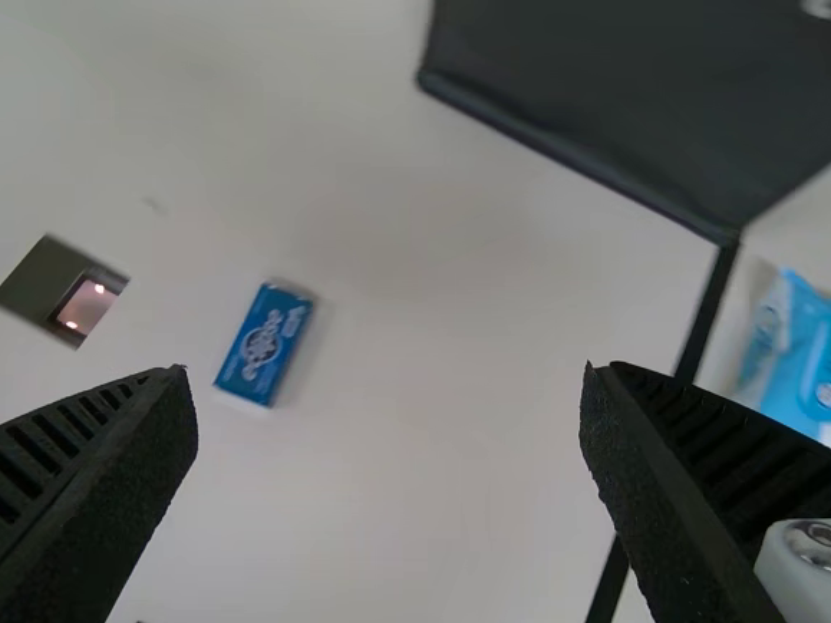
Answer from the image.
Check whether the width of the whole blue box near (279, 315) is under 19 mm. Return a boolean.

false

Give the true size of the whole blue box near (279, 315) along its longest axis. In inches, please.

3.1 in

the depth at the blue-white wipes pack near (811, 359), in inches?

15.3 in

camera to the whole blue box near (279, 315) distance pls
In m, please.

0.384 m

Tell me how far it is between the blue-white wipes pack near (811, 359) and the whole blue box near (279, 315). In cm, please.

37.0 cm

